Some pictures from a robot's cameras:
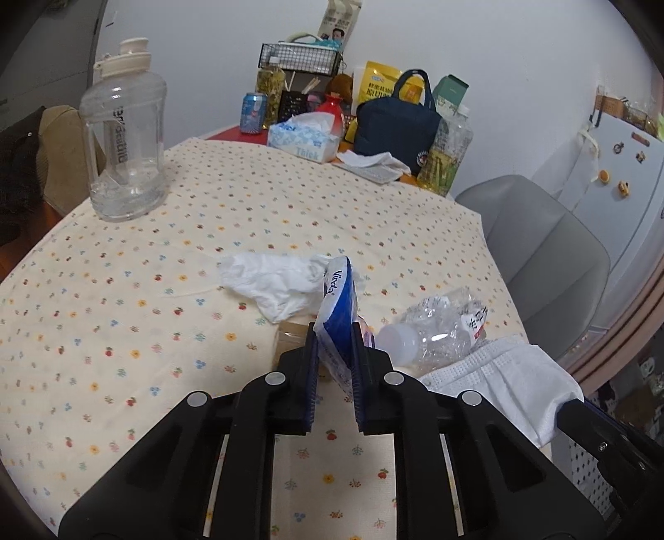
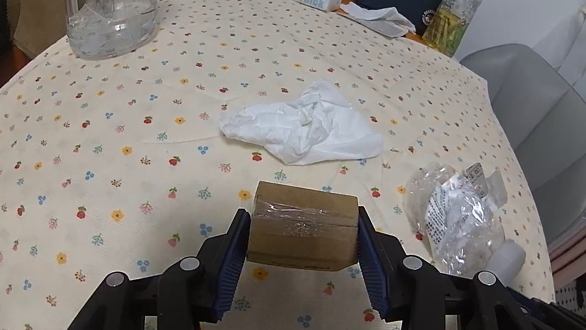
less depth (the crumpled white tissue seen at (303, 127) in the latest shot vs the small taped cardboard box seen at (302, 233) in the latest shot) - The small taped cardboard box
